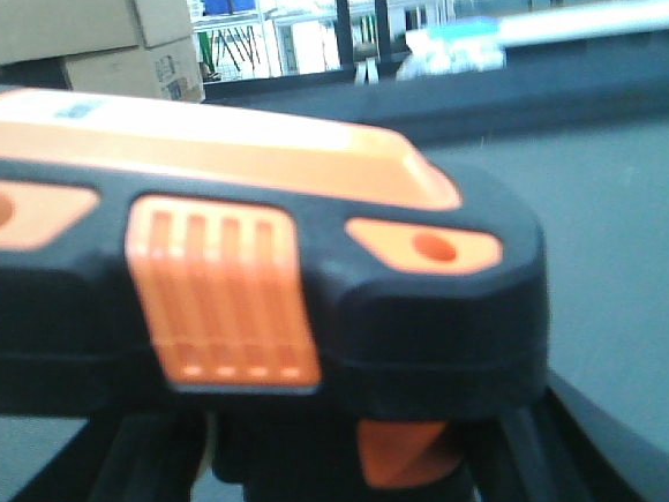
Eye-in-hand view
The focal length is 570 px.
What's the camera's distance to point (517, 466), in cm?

8.1 cm.

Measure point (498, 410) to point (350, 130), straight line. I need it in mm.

47 mm.

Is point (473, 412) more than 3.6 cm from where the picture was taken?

Yes.

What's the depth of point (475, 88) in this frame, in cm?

70.8 cm.

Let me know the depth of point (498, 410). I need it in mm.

72 mm.

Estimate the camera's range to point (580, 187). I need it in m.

0.553 m.

